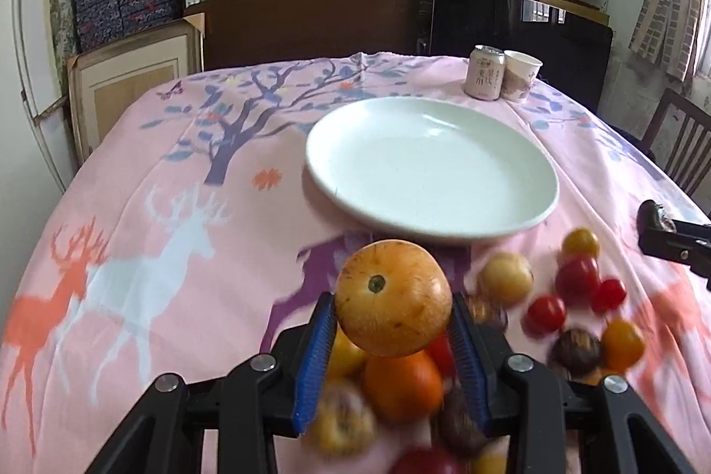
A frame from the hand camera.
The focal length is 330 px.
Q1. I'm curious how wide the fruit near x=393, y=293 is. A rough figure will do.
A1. Looks like 4 centimeters.

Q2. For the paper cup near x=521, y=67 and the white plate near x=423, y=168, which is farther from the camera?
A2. Looks like the paper cup.

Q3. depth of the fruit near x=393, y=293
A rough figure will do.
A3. It's about 11 centimeters away.

